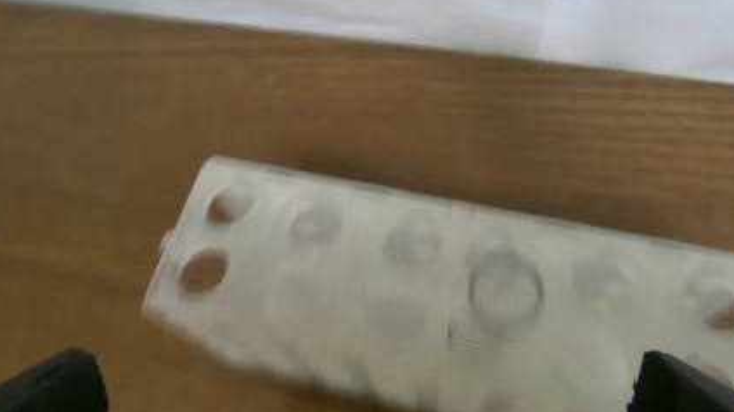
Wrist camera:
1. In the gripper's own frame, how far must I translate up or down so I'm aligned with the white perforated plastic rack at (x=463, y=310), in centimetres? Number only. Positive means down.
3.2
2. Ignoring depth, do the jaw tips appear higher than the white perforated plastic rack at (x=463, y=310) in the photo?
no
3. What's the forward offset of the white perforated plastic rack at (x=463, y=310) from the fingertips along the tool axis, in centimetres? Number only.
6.2
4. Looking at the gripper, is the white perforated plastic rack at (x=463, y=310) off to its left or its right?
right
